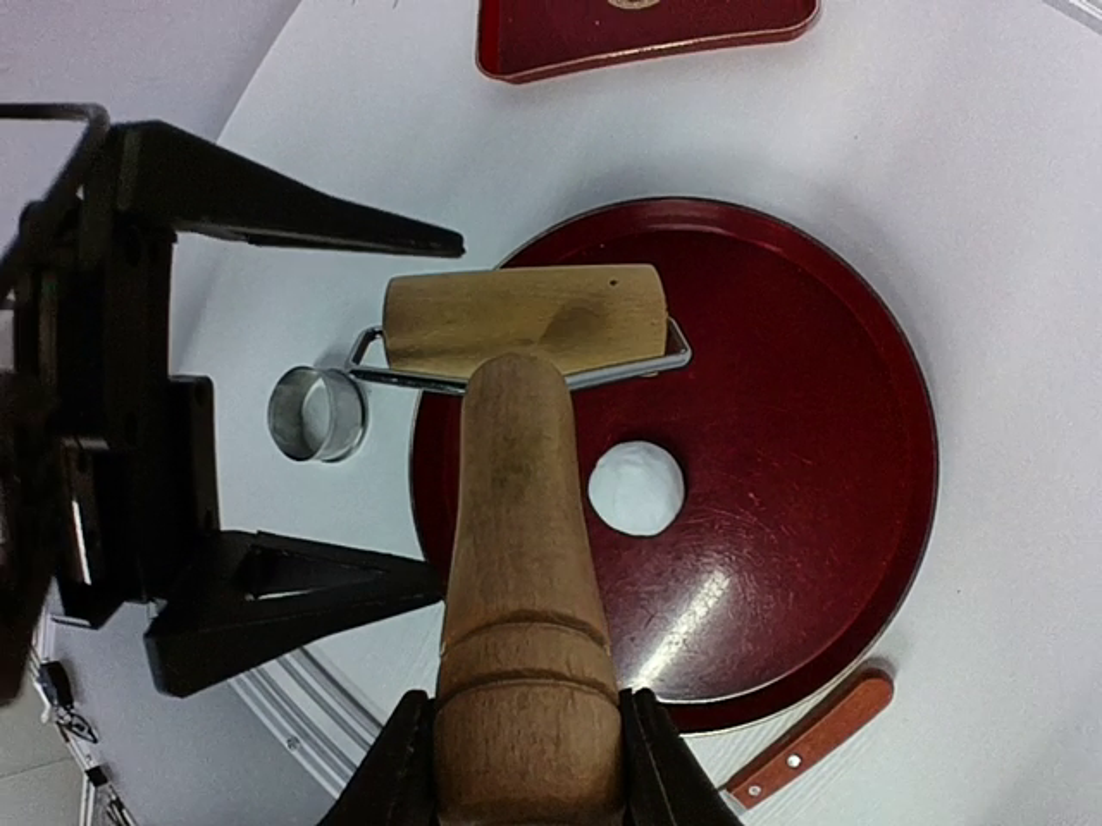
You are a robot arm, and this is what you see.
Q1. would the dough located at <637, 482> be more than 99 mm across
Answer yes or no.
A1. no

Q2. what depth is the separate wooden handle located at <526, 692> at
A2. about 75 mm

Q3. Which lies at a shorter distance from the camera: the dough located at <637, 482> or the tray located at <529, 38>?
A3. the dough

